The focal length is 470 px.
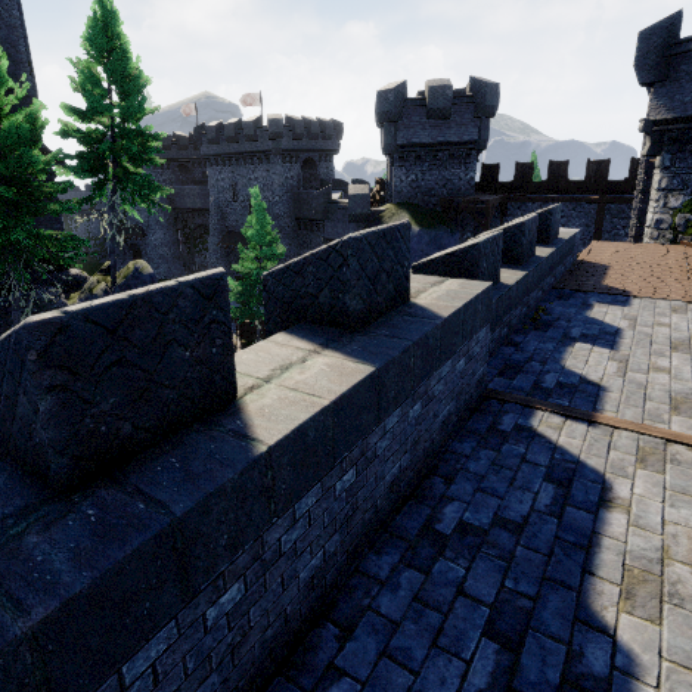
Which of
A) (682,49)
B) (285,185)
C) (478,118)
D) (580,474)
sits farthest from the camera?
(285,185)

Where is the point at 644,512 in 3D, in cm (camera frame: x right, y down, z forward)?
(283, 157, 497)

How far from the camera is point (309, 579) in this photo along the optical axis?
3.67 metres

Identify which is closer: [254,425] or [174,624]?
[174,624]

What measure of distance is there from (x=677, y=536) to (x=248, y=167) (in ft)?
151

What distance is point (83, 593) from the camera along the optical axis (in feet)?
6.55

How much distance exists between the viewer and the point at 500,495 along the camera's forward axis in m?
5.19

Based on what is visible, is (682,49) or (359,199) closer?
(682,49)

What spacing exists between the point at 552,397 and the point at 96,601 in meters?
6.48

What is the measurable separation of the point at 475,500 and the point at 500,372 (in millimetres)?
3345

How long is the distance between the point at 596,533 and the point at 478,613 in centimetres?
155

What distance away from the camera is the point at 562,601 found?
4.03 meters

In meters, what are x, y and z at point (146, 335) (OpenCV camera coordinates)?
(-1.19, -0.07, 2.72)

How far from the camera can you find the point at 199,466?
2.74 meters

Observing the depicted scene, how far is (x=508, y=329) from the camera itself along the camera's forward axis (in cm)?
930

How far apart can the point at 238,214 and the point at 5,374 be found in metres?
47.8

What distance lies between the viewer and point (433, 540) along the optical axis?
15.1 ft

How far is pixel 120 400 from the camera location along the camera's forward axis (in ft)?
8.73

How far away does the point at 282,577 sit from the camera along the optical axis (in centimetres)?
334

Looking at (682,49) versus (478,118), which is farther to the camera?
(478,118)

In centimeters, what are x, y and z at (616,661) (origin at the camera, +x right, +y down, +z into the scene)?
(182, 213, 362)

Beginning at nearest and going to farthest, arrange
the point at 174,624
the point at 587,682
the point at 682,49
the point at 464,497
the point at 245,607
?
the point at 174,624
the point at 245,607
the point at 587,682
the point at 464,497
the point at 682,49

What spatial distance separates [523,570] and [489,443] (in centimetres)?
194
